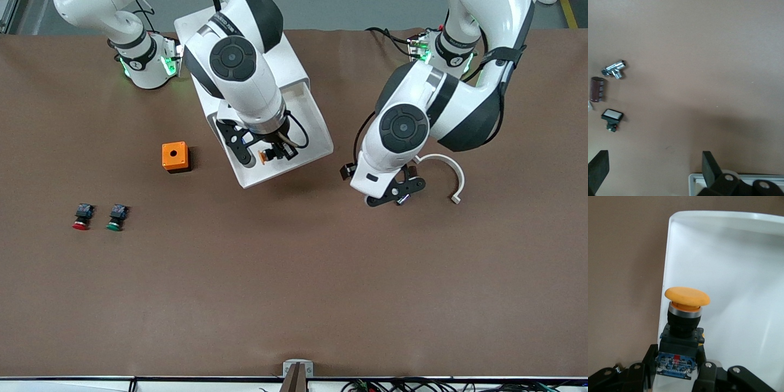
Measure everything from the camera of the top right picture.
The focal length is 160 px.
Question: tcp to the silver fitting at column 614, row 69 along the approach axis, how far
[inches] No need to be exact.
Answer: 9 in

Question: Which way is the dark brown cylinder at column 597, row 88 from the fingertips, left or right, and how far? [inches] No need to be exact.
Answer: Left: 6 in

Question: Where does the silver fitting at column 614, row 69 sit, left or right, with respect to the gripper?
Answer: Left

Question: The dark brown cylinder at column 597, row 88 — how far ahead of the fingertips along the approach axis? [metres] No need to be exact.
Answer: 0.24 m

